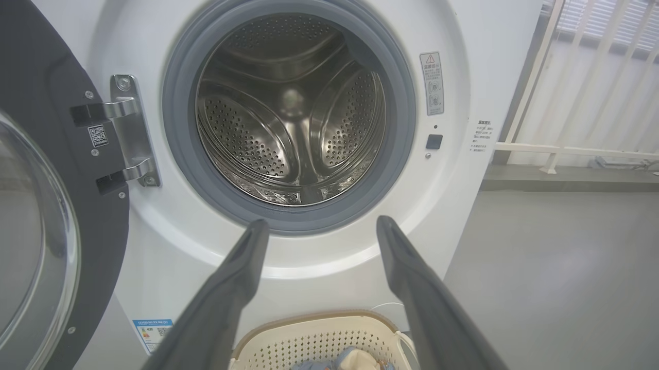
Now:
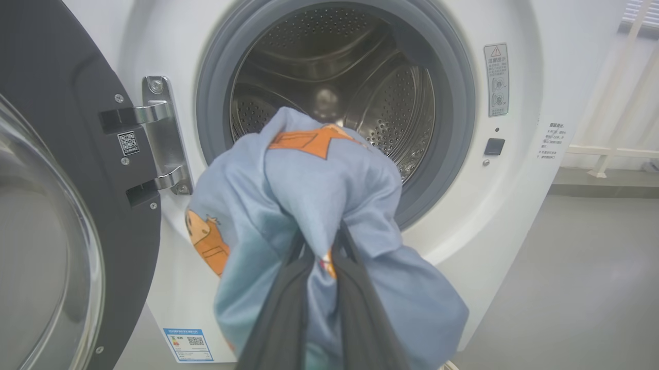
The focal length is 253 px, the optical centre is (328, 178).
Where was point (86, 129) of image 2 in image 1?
[58, 122]
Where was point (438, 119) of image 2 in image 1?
[385, 118]
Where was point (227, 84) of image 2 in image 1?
[192, 83]
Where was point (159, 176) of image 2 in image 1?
[127, 167]
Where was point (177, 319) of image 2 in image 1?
[146, 309]
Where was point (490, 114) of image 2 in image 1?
[428, 113]
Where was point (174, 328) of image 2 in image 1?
[144, 319]
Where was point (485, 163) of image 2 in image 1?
[427, 156]
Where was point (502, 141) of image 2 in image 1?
[440, 136]
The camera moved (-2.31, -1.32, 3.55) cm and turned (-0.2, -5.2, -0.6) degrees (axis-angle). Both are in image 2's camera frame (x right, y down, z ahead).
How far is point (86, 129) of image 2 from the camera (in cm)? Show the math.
Same point in image 1: (58, 122)
Lens distortion: too large to triangulate
Depth by eye ~ 18.7 cm
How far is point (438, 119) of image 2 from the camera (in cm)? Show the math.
Same point in image 1: (385, 118)
Lens distortion: small
Without the rotation = (385, 118) rotated by (0.2, 5.2, 0.6) degrees = (410, 116)
Shift in x = 410 - 438 = -28 px
Pixels from centre = 410 - 328 = 82 px
Depth = (focal length * move right - pixels from centre * move ahead) / shift = (253 * (-2.31) - 82 * 3.55) / (-28) = (-584.43 - 291.1) / (-28) = -875.53 / (-28) = 31.3 cm
